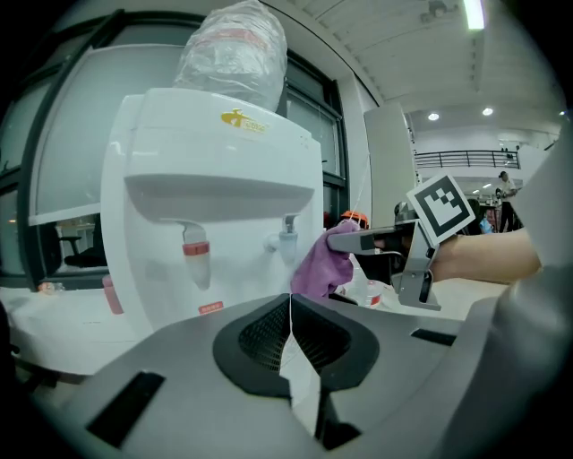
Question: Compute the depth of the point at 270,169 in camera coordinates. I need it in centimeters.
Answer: 15.6

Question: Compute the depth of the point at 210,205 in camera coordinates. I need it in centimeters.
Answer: 15.0

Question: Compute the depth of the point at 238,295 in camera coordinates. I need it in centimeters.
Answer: 17.9

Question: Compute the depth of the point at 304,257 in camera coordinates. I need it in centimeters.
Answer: 23.6

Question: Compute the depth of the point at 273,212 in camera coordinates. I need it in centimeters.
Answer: 20.6

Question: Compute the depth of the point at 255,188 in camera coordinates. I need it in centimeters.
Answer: 16.5

